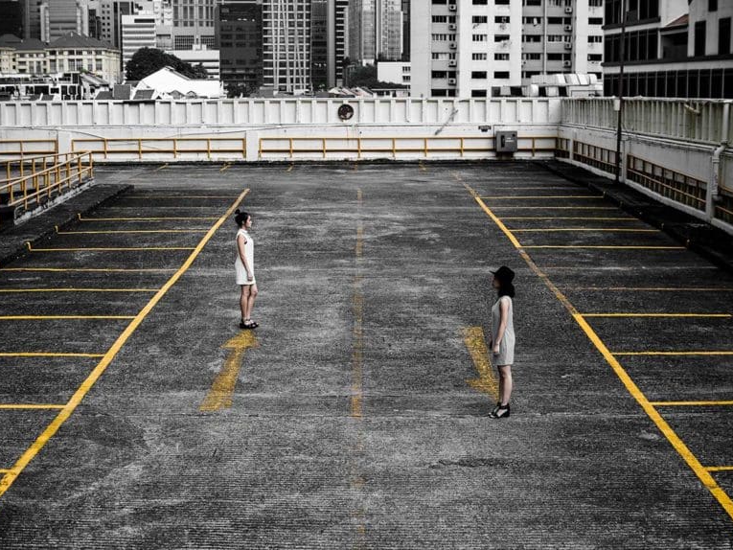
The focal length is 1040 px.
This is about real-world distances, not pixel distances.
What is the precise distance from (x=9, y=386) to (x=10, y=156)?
40184 mm

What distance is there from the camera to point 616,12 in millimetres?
69525

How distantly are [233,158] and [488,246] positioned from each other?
28267 millimetres

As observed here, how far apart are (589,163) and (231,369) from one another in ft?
101

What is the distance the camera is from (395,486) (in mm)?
10440

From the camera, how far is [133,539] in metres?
9.18

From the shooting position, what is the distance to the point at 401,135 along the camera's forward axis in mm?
51799

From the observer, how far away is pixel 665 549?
904 cm

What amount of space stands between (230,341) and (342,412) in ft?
13.4

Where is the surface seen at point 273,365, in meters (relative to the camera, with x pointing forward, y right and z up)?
(15.10, -1.36, -1.32)

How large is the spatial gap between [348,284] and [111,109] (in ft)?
111

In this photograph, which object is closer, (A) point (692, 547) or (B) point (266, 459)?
(A) point (692, 547)

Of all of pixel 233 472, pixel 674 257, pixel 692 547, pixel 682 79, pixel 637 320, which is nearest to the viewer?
pixel 692 547

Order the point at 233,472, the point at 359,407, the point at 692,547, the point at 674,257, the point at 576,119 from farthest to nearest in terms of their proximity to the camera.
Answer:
1. the point at 576,119
2. the point at 674,257
3. the point at 359,407
4. the point at 233,472
5. the point at 692,547

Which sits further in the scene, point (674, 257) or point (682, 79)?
point (682, 79)

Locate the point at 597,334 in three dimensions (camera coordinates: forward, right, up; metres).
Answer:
(16.83, 3.75, -0.97)

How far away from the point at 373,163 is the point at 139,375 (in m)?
35.2

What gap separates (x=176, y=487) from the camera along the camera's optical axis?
410 inches

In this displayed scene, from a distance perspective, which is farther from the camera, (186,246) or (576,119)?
(576,119)

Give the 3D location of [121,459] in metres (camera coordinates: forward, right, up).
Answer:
(11.24, -2.67, -2.01)

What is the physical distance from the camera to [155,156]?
51.1 metres

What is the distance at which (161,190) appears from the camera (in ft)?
117

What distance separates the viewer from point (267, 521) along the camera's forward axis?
376 inches
